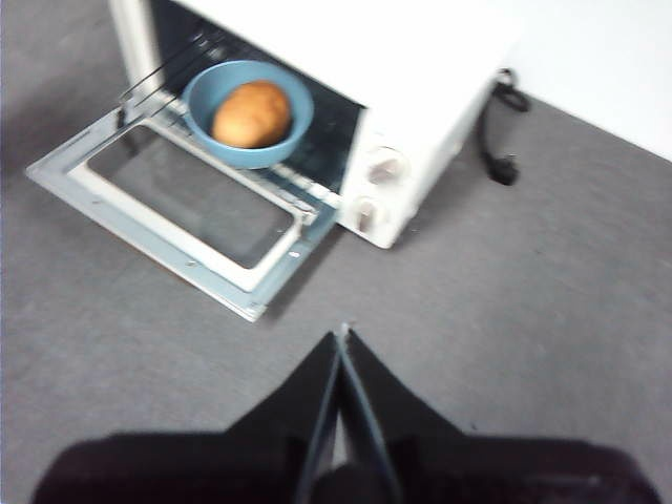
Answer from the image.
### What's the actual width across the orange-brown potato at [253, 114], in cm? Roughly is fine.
8cm.

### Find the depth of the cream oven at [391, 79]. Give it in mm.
405mm.

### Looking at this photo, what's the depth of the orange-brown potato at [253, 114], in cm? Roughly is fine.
44cm.

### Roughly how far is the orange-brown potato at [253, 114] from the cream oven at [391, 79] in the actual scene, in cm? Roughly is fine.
13cm.

